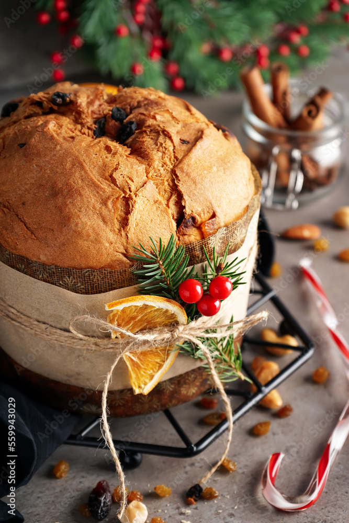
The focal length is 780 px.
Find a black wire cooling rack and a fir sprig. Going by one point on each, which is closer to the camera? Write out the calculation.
Black wire cooling rack: at (247, 397), depth ≈ 52.8 cm
Fir sprig: at (219, 356), depth ≈ 47.4 cm
Compare the depths: 47.4 < 52.8
Closer: fir sprig
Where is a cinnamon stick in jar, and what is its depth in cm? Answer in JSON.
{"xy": [261, 98], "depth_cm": 69.0}
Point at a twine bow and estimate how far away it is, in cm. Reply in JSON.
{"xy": [165, 340], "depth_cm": 44.1}
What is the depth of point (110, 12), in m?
0.686
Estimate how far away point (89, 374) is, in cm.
46.6
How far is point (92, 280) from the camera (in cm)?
42.8
